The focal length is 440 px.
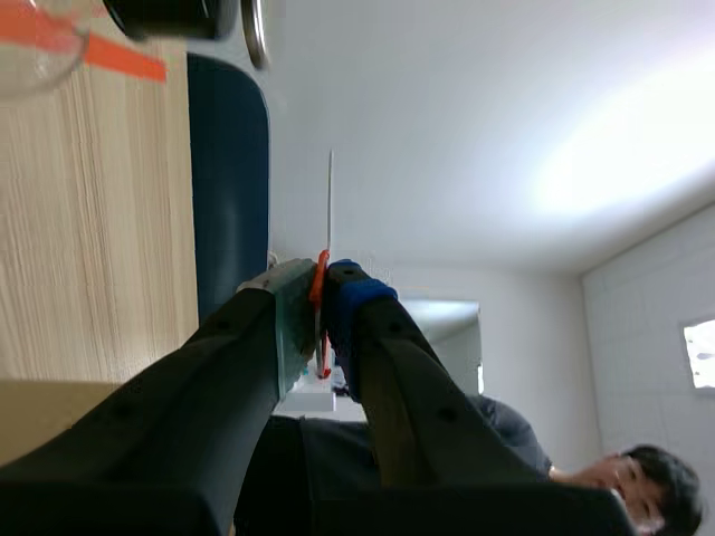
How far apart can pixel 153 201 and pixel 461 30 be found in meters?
1.01

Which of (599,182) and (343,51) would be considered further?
(599,182)

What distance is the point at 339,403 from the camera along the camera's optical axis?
97.15 inches

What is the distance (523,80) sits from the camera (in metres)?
1.28

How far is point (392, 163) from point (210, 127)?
1.26 metres

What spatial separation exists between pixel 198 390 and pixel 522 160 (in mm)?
1761

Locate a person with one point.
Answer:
[627,479]

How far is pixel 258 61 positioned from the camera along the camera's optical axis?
0.370 ft

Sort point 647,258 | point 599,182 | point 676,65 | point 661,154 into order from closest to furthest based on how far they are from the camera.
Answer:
point 676,65 → point 661,154 → point 599,182 → point 647,258

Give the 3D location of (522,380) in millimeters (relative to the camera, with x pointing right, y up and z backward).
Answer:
(943, -687, -2602)

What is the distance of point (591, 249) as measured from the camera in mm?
2403

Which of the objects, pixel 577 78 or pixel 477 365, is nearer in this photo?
pixel 577 78

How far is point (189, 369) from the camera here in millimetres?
71

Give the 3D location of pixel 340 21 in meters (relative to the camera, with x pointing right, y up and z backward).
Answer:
(-0.062, 0.627, -1.117)

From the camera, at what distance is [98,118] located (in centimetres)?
30.8

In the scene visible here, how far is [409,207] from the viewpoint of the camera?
6.804ft

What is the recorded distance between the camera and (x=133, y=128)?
36.1cm
